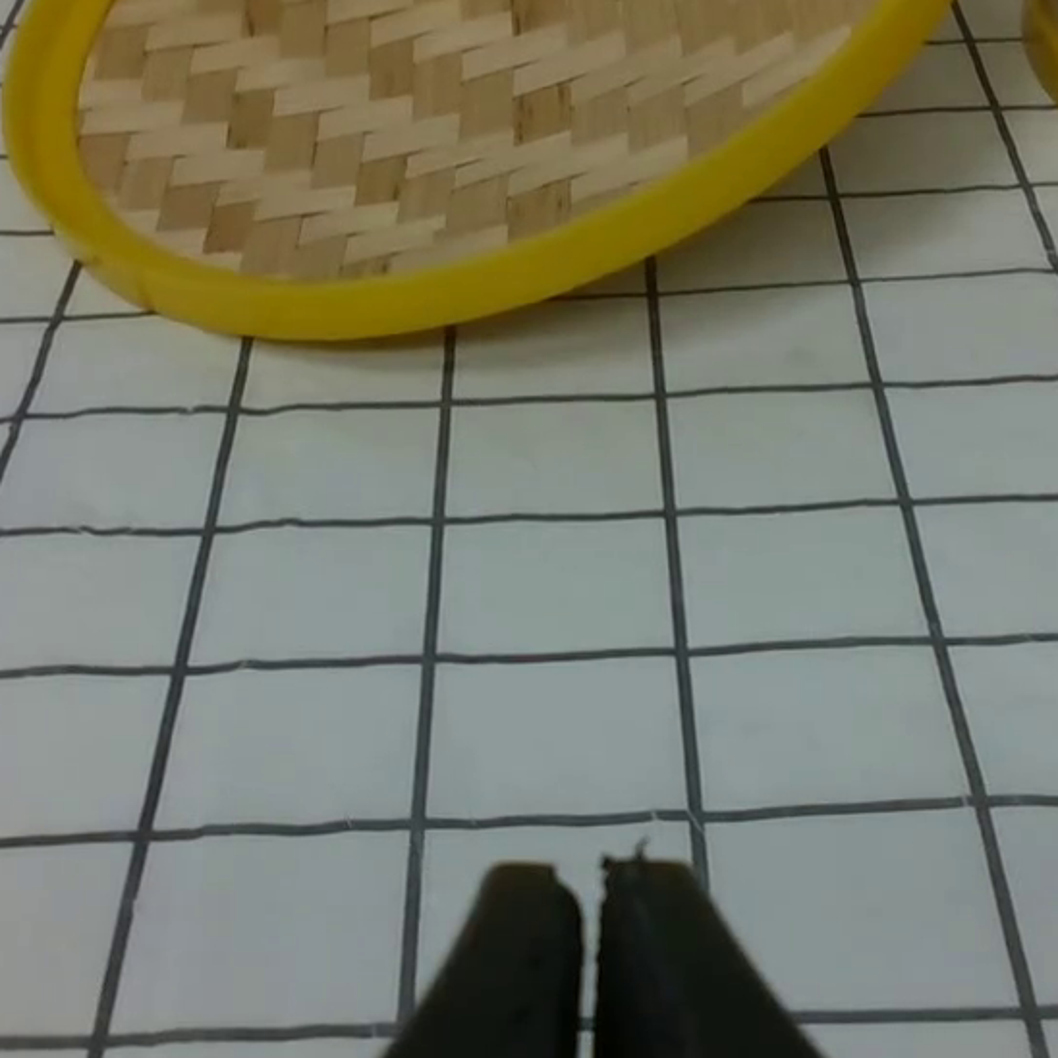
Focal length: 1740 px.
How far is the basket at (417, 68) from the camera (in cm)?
39.6
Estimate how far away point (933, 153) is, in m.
0.443
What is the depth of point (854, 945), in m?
0.272
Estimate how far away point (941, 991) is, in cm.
26.5
